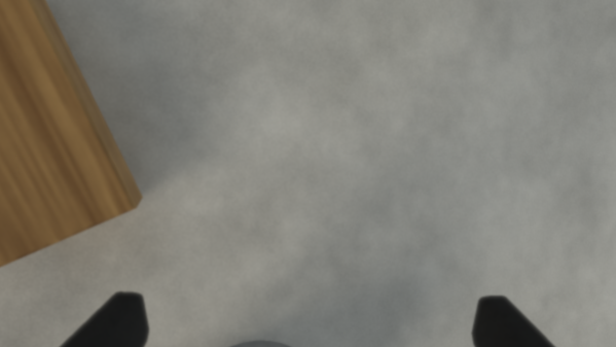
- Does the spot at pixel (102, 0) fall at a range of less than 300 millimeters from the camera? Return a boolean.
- true
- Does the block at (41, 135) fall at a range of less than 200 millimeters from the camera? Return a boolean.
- true
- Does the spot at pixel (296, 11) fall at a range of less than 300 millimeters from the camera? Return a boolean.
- true
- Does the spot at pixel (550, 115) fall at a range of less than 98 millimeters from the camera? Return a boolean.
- false
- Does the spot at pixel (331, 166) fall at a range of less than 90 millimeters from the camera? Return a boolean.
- false
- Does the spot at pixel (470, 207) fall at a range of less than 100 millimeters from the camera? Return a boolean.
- false
